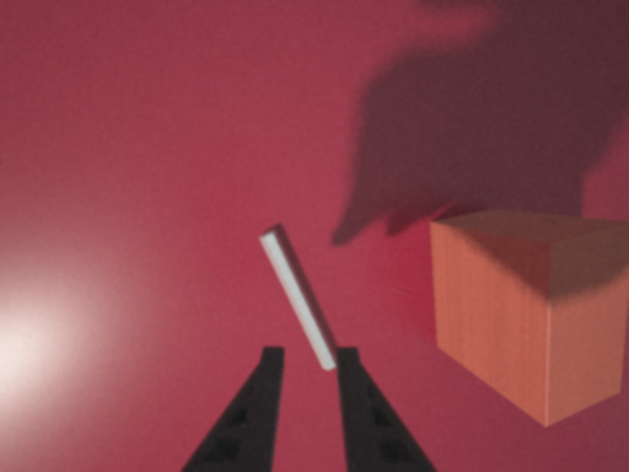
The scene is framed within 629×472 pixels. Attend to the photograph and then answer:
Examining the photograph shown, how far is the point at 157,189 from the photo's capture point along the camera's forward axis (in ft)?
0.414

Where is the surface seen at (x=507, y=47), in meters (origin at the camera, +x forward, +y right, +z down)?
(0.164, 0.104, -0.101)

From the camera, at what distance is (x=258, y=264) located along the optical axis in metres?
0.144

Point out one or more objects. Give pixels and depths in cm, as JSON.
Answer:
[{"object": "block", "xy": [535, 305], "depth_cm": 11.7}]

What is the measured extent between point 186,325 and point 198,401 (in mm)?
39

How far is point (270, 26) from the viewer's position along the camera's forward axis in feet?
0.422

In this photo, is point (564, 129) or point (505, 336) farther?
point (564, 129)

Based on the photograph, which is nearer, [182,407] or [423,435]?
[182,407]

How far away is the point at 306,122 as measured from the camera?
13.9 cm

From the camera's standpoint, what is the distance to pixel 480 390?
201mm

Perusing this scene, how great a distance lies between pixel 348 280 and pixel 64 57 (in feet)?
0.483

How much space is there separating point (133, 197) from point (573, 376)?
0.626 ft

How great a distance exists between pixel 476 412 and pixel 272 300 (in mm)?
163

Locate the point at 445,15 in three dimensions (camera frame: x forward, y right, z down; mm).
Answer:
(151, 65, -109)

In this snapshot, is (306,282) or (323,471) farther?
(323,471)

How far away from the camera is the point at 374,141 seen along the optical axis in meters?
0.151

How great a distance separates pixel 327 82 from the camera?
13.9cm

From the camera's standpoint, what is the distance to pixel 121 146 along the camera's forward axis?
0.120m
